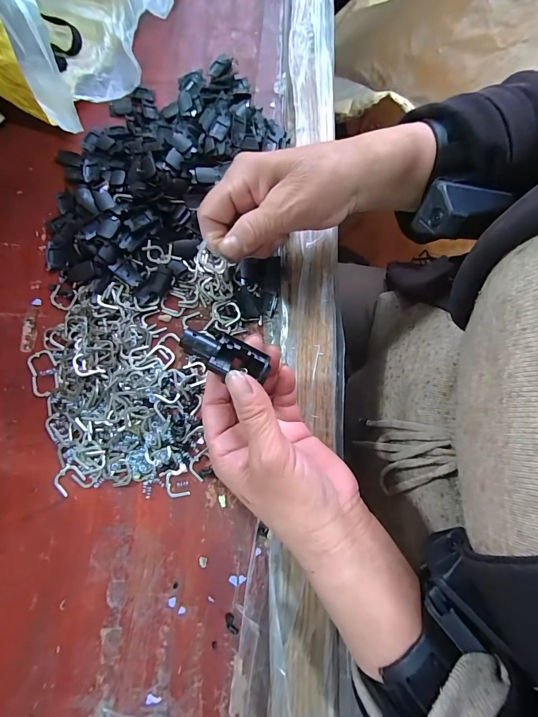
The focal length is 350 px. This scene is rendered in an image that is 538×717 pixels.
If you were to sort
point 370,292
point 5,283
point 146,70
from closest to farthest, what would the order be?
point 5,283 → point 146,70 → point 370,292

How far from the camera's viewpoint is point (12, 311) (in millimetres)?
276

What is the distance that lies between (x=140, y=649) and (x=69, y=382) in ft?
0.625

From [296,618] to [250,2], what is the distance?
1.790ft

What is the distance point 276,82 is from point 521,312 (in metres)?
0.323

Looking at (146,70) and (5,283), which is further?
(146,70)

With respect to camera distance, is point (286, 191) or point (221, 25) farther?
point (221, 25)

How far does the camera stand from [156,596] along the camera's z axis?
242 millimetres

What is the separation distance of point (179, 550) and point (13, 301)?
231mm

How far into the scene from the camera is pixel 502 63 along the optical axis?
47.4 cm

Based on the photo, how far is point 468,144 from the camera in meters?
0.226

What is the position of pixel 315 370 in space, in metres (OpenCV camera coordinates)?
(0.035, 0.009, 0.263)

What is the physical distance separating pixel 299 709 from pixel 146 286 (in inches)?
11.97

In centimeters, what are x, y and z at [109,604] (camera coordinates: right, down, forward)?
(-10.9, 16.8, 23.9)

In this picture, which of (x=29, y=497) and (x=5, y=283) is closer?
(x=29, y=497)

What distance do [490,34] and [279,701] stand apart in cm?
72.2

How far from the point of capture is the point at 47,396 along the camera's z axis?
0.864 feet

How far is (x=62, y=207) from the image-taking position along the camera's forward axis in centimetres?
29.3

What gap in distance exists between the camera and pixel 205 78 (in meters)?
0.318

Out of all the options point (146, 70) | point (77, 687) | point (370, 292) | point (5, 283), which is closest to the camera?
point (77, 687)

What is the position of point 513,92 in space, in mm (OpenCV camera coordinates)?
(162, -176, 231)

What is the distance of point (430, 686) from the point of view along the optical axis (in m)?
0.160

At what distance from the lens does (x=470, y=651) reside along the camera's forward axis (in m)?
0.175
